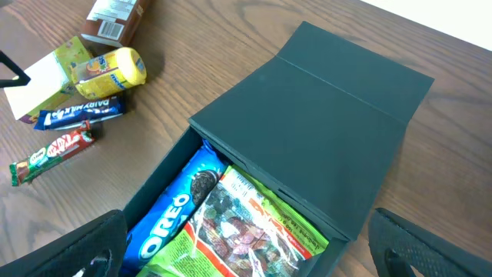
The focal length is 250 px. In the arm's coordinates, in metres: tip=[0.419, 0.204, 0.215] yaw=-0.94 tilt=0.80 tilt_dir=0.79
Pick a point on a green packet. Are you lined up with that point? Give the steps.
Green packet: pixel (247, 237)
Spot straight below the gripper: (273, 230)
Error right in the picture ≈ -0.030 m
Error up in the picture ≈ -0.007 m
Picture right, in the arm's axes = (cos(yaw), sin(yaw)) = (cos(-0.94), sin(-0.94)) = (0.590, -0.808)
Picture up, in the arm's axes = (-sin(yaw), cos(yaw)) = (0.808, 0.590)
Move = error right * picture right + error up * picture up = -0.030 * (0.590, -0.808) + (-0.007) * (0.808, 0.590) = (-0.023, 0.020) m
Goal = tip + move = (0.419, 0.204) + (-0.023, 0.020) = (0.396, 0.224) m
Distance to move = sqrt((-0.023)^2 + 0.020^2) = 0.030 m
Lined up (within 0.02 m)? 0.030 >= 0.02, so no
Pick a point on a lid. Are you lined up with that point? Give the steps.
Lid: pixel (308, 121)
Spot straight below the gripper: (273, 230)
Error right in the picture ≈ 0.047 m
Error up in the picture ≈ 0.120 m
Picture right, in the arm's axes = (cos(yaw), sin(yaw)) = (cos(-0.94), sin(-0.94)) = (0.590, -0.808)
Picture up, in the arm's axes = (-sin(yaw), cos(yaw)) = (0.808, 0.590)
Move = error right * picture right + error up * picture up = 0.047 * (0.590, -0.808) + 0.120 * (0.808, 0.590) = (0.125, 0.033) m
Goal = tip + move = (0.419, 0.204) + (0.125, 0.033) = (0.544, 0.237) m
Distance to move = sqrt(0.125^2 + 0.033^2) = 0.129 m
Lined up (within 0.02 m)? 0.129 >= 0.02, so no
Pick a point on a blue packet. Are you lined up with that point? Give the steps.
Blue packet: pixel (183, 195)
Spot straight below the gripper: (273, 230)
Error right in the picture ≈ -0.100 m
Error up in the picture ≈ 0.037 m
Picture right, in the arm's axes = (cos(yaw), sin(yaw)) = (cos(-0.94), sin(-0.94)) = (0.590, -0.808)
Picture up, in the arm's axes = (-sin(yaw), cos(yaw)) = (0.808, 0.590)
Move = error right * picture right + error up * picture up = -0.100 * (0.590, -0.808) + 0.037 * (0.808, 0.590) = (-0.029, 0.103) m
Goal = tip + move = (0.419, 0.204) + (-0.029, 0.103) = (0.390, 0.307) m
Distance to move = sqrt((-0.029)^2 + 0.103^2) = 0.107 m
Lined up (within 0.02 m)? 0.107 >= 0.02, so no
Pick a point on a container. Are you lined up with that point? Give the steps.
Container: pixel (113, 72)
Spot straight below the gripper: (273, 230)
Error right in the picture ≈ -0.217 m
Error up in the picture ≈ 0.208 m
Picture right, in the arm's axes = (cos(yaw), sin(yaw)) = (cos(-0.94), sin(-0.94)) = (0.590, -0.808)
Picture up, in the arm's axes = (-sin(yaw), cos(yaw)) = (0.808, 0.590)
Move = error right * picture right + error up * picture up = -0.217 * (0.590, -0.808) + 0.208 * (0.808, 0.590) = (0.040, 0.298) m
Goal = tip + move = (0.419, 0.204) + (0.040, 0.298) = (0.459, 0.502) m
Distance to move = sqrt(0.040^2 + 0.298^2) = 0.301 m
Lined up (within 0.02 m)? 0.301 >= 0.02, so no
